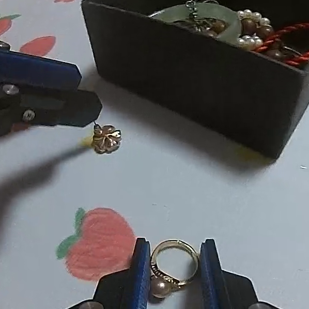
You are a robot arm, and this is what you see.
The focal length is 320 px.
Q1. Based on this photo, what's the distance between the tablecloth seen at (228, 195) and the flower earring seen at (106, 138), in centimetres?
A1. 7.1

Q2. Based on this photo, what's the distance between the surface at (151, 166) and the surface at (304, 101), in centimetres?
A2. 8.2

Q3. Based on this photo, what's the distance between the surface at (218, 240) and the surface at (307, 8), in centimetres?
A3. 17.7

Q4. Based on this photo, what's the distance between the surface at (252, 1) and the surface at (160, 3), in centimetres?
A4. 7.2

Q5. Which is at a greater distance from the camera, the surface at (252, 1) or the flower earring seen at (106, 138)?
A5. surface at (252, 1)

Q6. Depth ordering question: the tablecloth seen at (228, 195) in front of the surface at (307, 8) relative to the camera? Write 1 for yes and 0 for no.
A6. 1

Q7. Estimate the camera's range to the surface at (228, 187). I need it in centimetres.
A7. 14.9

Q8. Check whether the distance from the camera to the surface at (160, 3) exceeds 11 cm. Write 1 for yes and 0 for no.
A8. 1

